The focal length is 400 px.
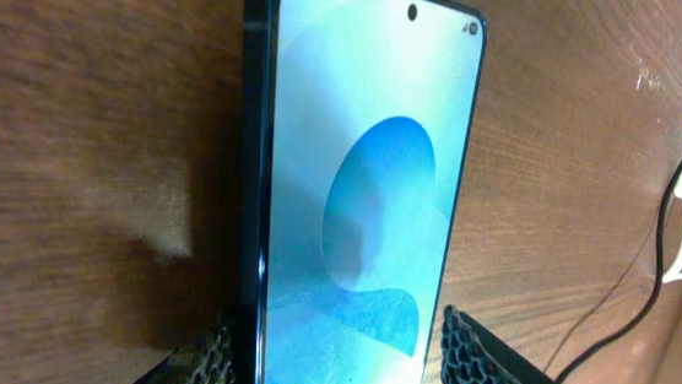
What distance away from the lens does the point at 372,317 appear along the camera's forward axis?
0.345 feet

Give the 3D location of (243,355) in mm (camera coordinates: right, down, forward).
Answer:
(-22, 36, 88)

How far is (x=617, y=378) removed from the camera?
455 millimetres

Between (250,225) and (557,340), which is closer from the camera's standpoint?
(250,225)

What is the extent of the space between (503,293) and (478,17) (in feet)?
0.450

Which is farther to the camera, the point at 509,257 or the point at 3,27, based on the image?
the point at 509,257

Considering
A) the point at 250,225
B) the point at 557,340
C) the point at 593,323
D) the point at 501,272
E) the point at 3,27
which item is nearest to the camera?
the point at 3,27

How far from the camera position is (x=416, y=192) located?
0.104 m

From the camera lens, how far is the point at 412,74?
0.293 feet

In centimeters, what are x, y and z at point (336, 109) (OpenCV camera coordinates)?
(-0.1, -1.6, 7.9)

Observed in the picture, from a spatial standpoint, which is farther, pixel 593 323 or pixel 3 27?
pixel 593 323

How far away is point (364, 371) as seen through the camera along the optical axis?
0.359 feet

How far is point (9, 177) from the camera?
6.3 centimetres

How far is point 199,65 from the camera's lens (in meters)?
0.076

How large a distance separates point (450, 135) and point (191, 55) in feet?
0.217

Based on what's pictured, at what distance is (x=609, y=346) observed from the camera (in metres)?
0.376

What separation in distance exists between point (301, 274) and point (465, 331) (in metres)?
0.036

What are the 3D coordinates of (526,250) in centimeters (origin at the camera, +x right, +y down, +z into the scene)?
(9.1, 2.9, 19.4)

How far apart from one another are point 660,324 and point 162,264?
688 mm

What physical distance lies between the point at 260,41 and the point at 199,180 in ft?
0.104

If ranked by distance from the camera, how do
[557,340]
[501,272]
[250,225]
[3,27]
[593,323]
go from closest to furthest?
[3,27], [250,225], [501,272], [557,340], [593,323]

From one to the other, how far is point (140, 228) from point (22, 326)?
0.99 inches

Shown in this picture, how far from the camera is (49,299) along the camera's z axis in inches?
2.82
